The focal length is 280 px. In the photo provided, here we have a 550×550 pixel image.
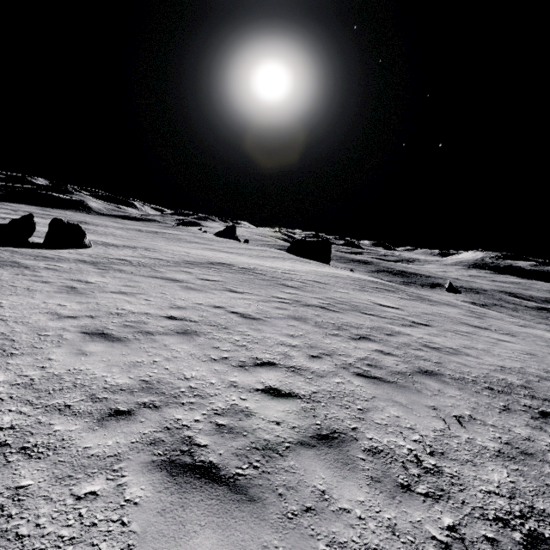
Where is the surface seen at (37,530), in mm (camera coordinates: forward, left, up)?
(2156, 1863, -2005)

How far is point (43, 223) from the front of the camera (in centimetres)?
4566

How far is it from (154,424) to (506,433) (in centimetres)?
563

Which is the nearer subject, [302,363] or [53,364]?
[53,364]

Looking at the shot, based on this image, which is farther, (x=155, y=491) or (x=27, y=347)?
(x=27, y=347)

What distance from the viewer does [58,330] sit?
568 centimetres

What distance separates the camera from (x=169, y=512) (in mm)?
2445

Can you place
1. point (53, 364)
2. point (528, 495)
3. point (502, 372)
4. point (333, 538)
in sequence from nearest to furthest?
point (333, 538) → point (528, 495) → point (53, 364) → point (502, 372)

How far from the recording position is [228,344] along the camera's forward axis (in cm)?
636

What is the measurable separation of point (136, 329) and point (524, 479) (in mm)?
7201

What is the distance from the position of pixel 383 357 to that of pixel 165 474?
5.88 m

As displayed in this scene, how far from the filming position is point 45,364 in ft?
14.4

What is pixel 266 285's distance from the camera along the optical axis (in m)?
15.0

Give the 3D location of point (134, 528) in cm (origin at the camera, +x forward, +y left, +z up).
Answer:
(227, 116, -210)

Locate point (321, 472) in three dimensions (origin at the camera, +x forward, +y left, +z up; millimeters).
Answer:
(3158, -538, -2265)

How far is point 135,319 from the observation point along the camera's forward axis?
23.0 feet

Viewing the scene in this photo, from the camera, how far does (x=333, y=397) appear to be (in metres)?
4.78

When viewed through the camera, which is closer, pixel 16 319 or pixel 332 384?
pixel 332 384

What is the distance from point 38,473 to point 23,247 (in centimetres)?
1970

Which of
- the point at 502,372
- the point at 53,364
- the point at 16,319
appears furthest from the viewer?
the point at 502,372

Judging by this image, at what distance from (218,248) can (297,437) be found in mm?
47726

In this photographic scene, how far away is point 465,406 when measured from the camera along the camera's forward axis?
17.5 feet

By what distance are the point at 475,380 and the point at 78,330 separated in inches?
362
